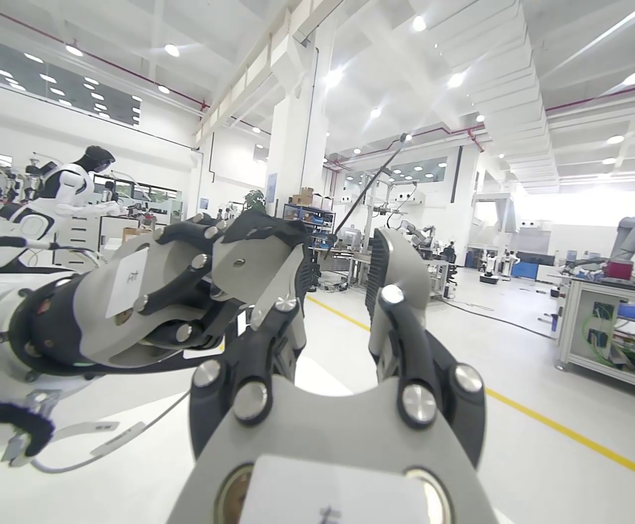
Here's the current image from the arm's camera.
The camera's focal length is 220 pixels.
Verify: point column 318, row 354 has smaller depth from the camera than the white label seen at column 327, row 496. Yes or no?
no
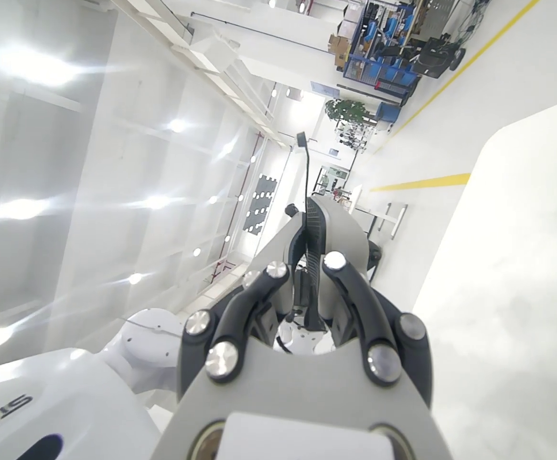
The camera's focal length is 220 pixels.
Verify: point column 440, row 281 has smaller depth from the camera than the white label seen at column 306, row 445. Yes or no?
no
